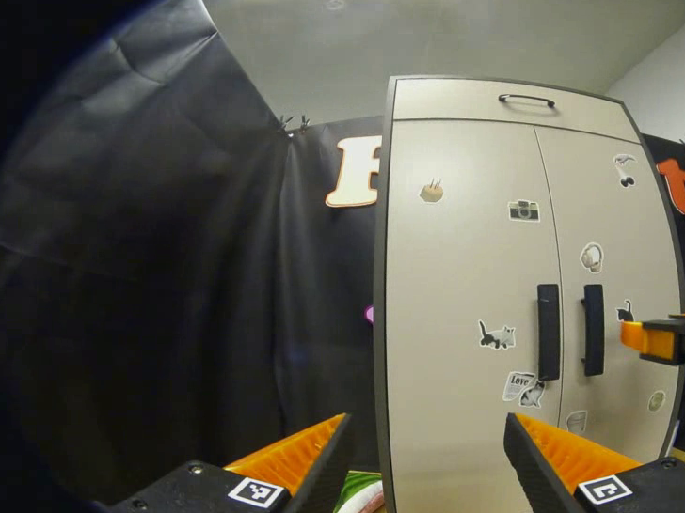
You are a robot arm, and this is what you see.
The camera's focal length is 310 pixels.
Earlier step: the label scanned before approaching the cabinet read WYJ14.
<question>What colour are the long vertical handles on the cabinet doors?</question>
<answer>Black</answer>
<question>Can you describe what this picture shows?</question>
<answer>A gripper with orange fingers is in front of a tall, light-coloured cabinet decorated with stickers, with black sheeting hung on the wall behind it.</answer>
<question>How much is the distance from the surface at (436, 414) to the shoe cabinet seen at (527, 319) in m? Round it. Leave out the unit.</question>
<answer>0.20</answer>
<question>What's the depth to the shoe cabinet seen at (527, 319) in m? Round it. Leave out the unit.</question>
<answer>0.33</answer>
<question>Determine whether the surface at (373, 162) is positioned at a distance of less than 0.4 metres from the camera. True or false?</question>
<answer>False</answer>
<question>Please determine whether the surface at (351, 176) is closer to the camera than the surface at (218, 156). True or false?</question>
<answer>False</answer>
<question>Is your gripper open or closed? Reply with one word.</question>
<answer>Open</answer>
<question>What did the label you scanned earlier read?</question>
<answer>The label I scanned read WYJ14.</answer>
